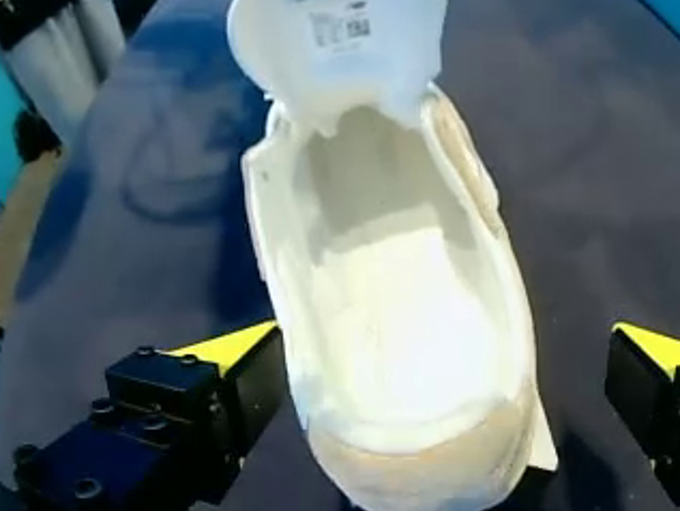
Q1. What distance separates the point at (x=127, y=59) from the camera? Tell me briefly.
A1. Looking through the camera, the point at (x=127, y=59) is about 21 in away.

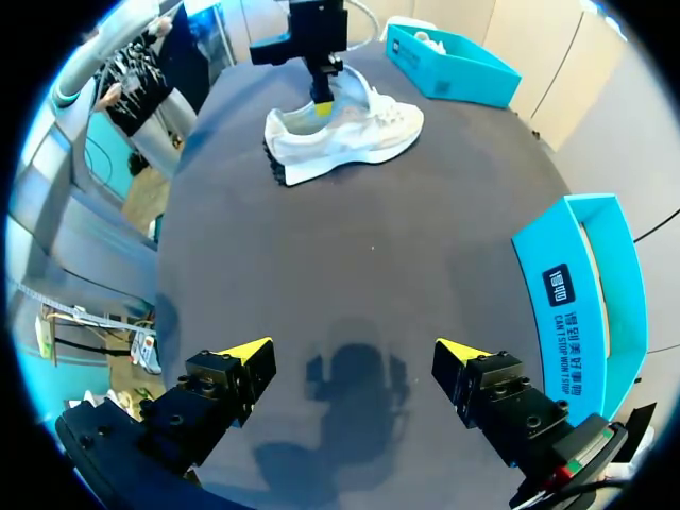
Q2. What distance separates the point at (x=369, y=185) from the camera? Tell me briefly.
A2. Looking through the camera, the point at (x=369, y=185) is about 14 in away.

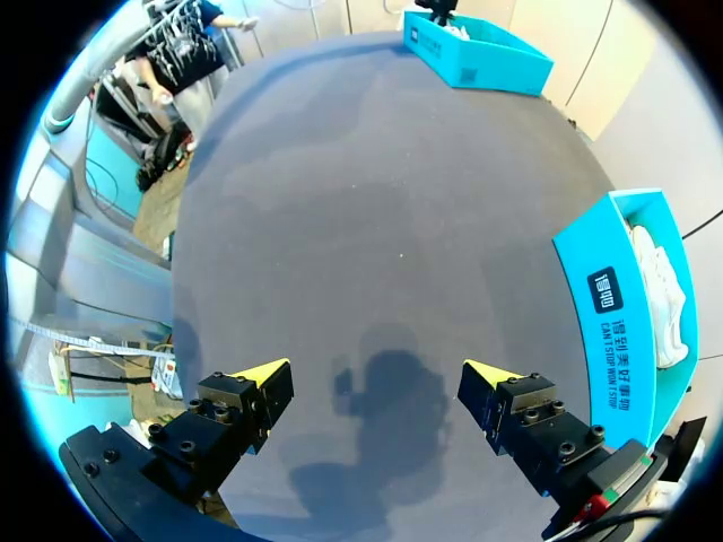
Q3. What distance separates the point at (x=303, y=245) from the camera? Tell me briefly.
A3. Looking through the camera, the point at (x=303, y=245) is about 12 in away.

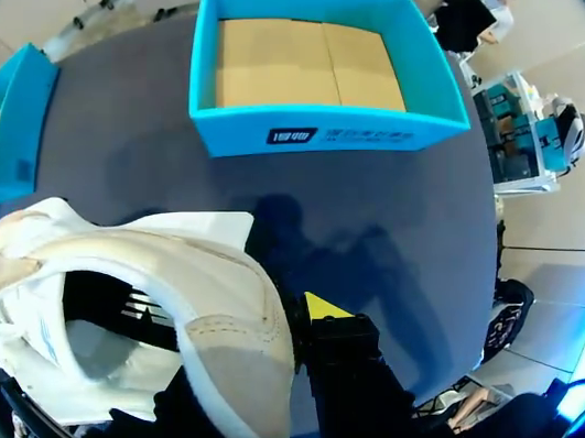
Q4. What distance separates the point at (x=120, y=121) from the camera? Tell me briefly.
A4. Looking through the camera, the point at (x=120, y=121) is about 11 in away.

